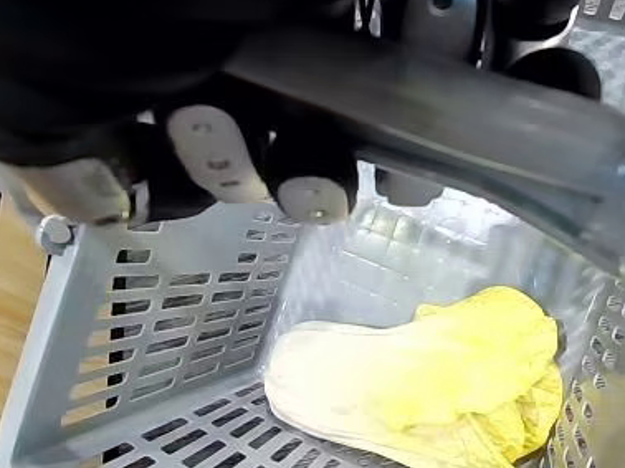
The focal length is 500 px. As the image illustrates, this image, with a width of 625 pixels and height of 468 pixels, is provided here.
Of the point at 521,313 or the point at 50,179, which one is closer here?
the point at 50,179

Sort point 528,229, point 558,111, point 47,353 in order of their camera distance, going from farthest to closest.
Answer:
point 528,229
point 47,353
point 558,111

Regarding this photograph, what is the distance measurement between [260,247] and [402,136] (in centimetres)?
27.8

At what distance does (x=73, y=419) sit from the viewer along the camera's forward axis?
26.7cm

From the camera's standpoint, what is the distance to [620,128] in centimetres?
6.0

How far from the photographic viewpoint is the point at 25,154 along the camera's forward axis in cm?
7.3

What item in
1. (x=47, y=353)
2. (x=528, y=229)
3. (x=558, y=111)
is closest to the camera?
(x=558, y=111)

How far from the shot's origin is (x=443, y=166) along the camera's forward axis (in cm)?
7.3

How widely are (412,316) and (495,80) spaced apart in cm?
31.0

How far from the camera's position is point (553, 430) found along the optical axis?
0.31 meters

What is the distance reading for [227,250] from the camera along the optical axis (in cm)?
31.2

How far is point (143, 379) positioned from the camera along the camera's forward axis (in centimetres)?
30.1

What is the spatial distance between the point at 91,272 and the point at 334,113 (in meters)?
0.20

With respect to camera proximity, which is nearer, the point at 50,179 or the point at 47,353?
the point at 50,179

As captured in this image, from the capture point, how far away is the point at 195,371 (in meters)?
0.34

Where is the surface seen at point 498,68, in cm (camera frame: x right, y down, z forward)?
(3.2, -2.9, 8.5)

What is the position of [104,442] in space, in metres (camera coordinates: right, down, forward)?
(-0.113, 0.114, 0.278)

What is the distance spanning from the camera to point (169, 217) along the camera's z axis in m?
0.10

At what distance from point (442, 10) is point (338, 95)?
19mm

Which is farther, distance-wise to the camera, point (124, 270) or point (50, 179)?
point (124, 270)

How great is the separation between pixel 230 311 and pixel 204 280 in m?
0.05

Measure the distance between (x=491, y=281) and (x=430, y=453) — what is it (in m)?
0.12

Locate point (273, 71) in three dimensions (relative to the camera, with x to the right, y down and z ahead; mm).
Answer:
(-6, -24, 73)
